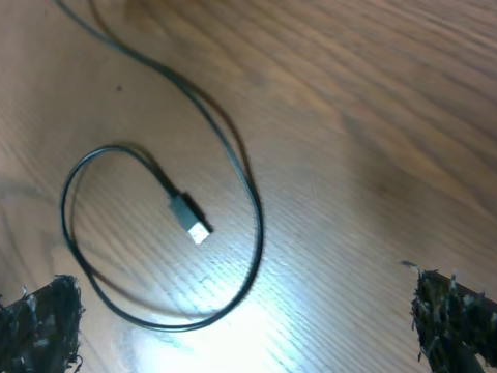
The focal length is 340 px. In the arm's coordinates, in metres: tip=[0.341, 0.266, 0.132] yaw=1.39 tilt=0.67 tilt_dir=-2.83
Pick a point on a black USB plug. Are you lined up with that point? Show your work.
Black USB plug: at (186, 210)
Going straight down, the gripper lands at: (313, 266)
Gap right in the image ≈ -0.094 m
Gap up in the image ≈ 0.039 m
Image right, in the arm's axes = (cos(yaw), sin(yaw)) = (cos(1.39), sin(1.39)) = (0.180, 0.984)
Image up, in the arm's axes = (-sin(yaw), cos(yaw)) = (-0.984, 0.180)
Move = gap right · image right + gap up · image up = -0.094 · (0.180, 0.984) + 0.039 · (-0.984, 0.180) = (-0.055, -0.085) m
Goal = tip + move = (0.341, 0.266) + (-0.055, -0.085) = (0.286, 0.181) m
Distance to move = √((-0.055)² + (-0.085)²) = 0.101 m
Lined up (within 0.02 m)? 0.101 ≥ 0.02, so no
